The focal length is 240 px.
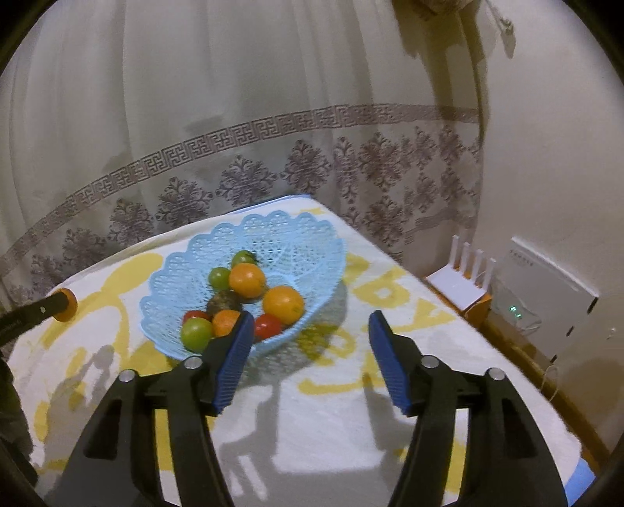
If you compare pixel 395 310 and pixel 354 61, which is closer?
pixel 395 310

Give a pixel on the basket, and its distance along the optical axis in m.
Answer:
(312, 234), 0.269 m

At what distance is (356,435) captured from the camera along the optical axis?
0.395 ft

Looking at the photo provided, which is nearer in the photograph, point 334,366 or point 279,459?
point 279,459

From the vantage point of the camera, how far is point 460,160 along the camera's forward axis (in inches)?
26.48

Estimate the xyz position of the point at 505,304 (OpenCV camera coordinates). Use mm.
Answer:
(753, 187, 684)

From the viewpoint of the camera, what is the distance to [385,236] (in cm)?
62.4

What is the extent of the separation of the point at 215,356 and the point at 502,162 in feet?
2.970

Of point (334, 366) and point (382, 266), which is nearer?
point (334, 366)

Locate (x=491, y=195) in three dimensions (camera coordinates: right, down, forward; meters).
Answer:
(0.647, -0.214, 0.653)

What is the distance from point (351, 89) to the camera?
417 millimetres

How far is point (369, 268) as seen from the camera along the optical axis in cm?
26.8

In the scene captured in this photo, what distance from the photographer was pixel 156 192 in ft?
1.473

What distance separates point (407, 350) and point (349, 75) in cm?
53.2

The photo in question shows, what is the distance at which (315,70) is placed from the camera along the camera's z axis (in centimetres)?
41.7

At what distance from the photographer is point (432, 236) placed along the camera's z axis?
84.1cm

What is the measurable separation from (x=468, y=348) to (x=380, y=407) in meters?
0.090

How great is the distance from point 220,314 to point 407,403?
0.169 meters
